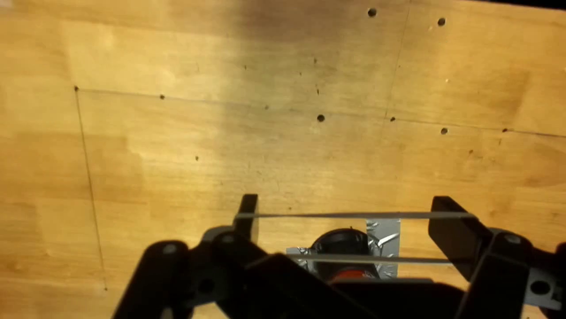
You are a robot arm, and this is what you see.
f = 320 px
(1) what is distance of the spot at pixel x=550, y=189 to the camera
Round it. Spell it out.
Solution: Forty-four centimetres
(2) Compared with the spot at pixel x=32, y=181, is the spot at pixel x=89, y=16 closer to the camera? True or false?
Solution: True
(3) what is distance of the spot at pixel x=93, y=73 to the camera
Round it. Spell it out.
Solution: Thirty-nine centimetres
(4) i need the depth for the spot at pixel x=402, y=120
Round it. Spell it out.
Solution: Forty-one centimetres
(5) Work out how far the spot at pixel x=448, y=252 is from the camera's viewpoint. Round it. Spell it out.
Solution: Fourteen centimetres
